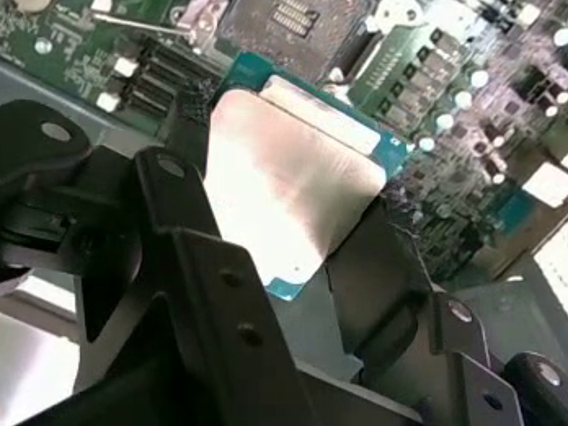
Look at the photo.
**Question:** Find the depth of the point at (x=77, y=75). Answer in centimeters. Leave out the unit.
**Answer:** 31.9

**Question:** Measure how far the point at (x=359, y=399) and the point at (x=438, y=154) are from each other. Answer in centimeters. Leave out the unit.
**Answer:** 27.7

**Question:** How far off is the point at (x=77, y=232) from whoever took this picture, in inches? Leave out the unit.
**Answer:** 4.0

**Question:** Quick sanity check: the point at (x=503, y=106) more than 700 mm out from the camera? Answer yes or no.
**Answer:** no

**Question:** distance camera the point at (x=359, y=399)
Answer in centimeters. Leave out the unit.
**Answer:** 8.8

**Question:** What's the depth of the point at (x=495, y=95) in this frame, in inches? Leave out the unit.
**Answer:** 13.1

